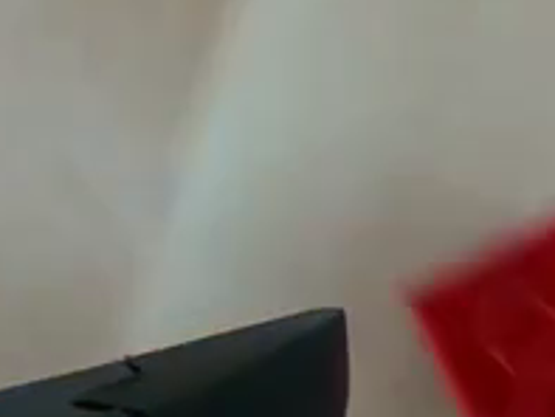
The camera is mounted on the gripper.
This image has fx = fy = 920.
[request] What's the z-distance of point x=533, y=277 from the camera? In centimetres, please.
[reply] 15 centimeters
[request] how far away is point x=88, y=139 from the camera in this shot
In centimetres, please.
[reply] 18 centimeters
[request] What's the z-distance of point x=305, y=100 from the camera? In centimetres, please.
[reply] 18 centimeters
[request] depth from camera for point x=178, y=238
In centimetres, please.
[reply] 18 centimeters
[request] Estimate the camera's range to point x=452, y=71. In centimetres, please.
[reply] 17 centimeters
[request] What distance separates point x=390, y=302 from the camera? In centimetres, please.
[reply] 17 centimeters
